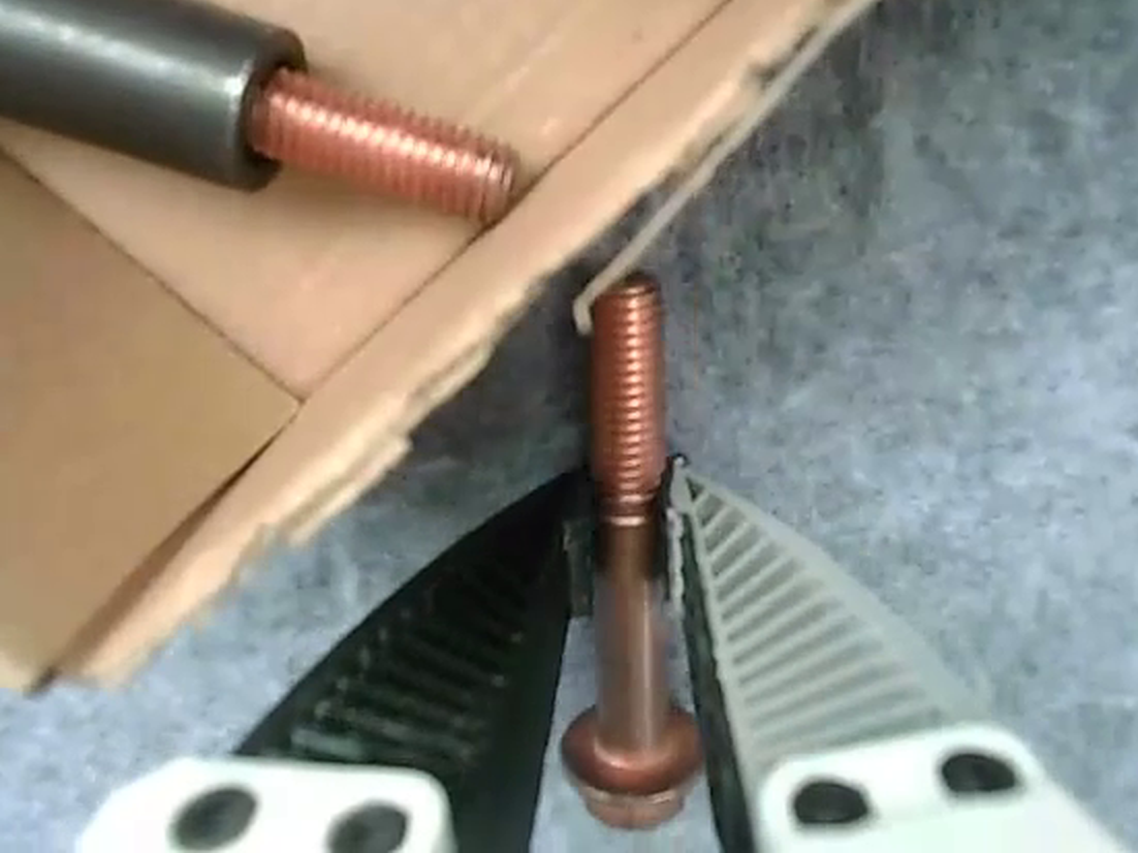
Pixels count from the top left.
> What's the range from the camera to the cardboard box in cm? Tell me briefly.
Approximately 11.3 cm.
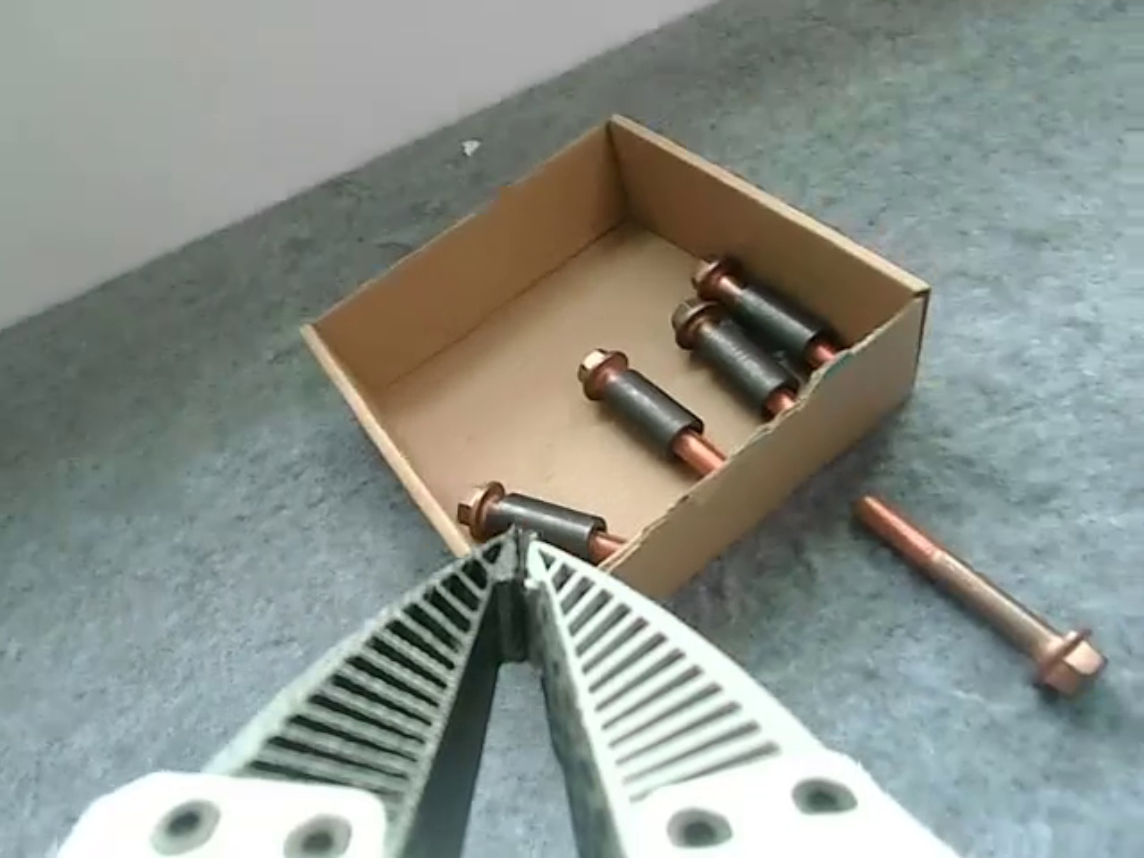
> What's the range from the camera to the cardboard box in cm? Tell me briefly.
Approximately 33.8 cm.
